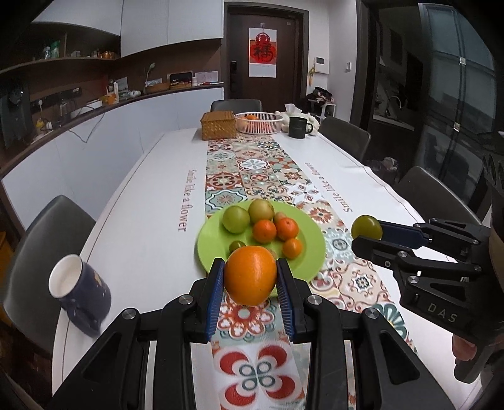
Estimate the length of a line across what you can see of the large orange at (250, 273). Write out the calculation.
Actual size ≈ 3.5 cm
Opposite edges: (250, 245), (250, 306)
Size in pixels = 306 - 245 = 61 px
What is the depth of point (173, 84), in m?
1.474
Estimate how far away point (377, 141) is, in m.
1.723
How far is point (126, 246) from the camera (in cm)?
32.4
